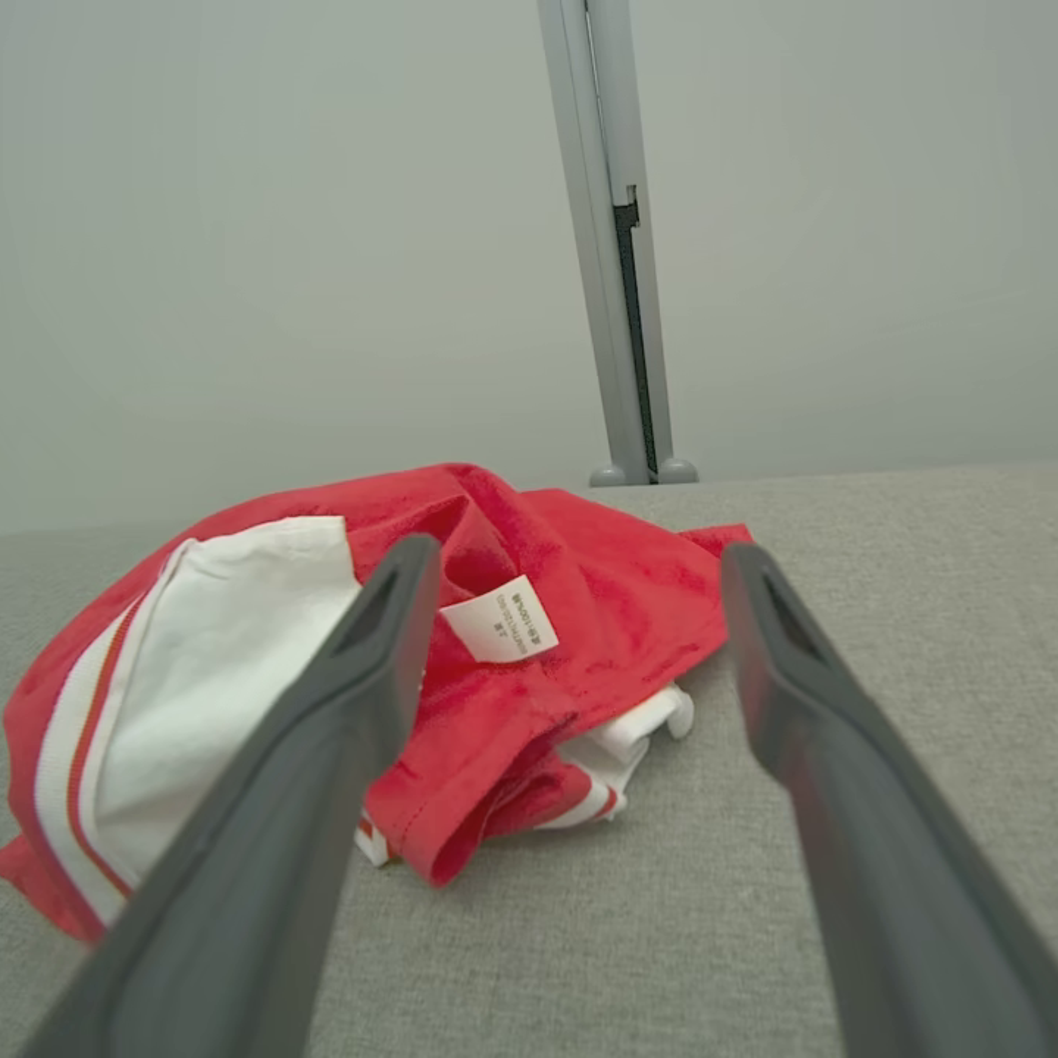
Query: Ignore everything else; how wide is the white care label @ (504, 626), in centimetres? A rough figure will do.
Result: Around 3 centimetres, I'd say.
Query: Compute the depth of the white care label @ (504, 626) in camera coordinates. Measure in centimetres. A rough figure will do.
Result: Somewhere near 22 centimetres.
